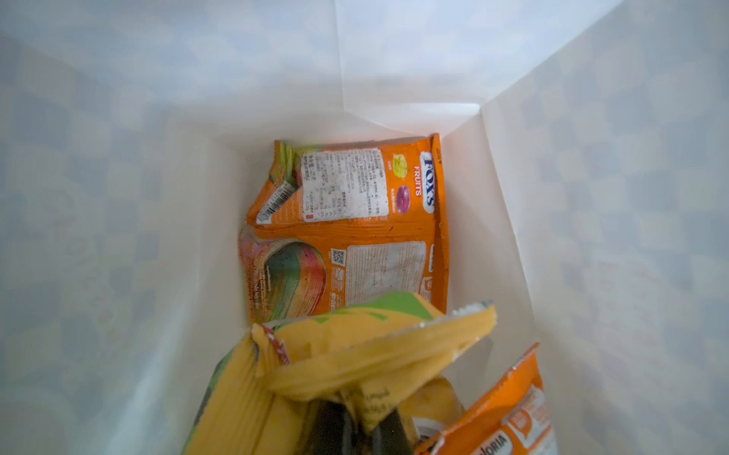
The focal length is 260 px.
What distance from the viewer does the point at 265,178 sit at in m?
0.186

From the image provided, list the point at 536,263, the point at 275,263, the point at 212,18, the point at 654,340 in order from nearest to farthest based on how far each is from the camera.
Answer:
1. the point at 212,18
2. the point at 654,340
3. the point at 536,263
4. the point at 275,263

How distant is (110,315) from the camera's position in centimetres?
9.1

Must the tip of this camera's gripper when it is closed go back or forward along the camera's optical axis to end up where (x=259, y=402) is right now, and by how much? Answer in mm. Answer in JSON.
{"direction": "back", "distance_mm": 25}

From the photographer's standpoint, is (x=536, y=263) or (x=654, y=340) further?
(x=536, y=263)

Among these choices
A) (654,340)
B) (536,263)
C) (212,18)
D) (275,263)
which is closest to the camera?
(212,18)

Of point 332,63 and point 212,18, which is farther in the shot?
point 332,63

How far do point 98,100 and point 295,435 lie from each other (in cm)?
11.3

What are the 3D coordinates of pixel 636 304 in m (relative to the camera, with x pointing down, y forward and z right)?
(0.025, 0.091, 0.098)

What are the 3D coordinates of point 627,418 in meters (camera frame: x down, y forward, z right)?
(0.072, 0.104, 0.109)

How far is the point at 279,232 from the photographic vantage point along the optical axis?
0.587 feet

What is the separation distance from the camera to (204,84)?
9.6 centimetres

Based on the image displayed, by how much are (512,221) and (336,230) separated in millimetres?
108

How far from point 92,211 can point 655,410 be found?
0.677ft

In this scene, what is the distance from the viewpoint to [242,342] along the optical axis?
77 mm

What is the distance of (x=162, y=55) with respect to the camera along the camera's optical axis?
0.258 ft

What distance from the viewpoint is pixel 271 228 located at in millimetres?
179

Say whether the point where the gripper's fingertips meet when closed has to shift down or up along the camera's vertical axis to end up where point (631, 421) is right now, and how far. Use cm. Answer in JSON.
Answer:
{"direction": "down", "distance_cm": 2.1}

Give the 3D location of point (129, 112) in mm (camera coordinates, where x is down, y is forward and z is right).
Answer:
(-40, 93, -85)

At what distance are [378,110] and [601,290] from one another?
0.123 m

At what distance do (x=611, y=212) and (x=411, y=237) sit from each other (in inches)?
4.39

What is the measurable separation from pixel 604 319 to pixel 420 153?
0.130m

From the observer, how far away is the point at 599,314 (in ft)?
0.346

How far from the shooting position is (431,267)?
0.656ft

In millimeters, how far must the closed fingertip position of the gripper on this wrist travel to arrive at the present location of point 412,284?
117

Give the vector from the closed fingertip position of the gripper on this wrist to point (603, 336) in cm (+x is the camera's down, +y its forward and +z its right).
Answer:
(-1.0, 1.2, 10.1)
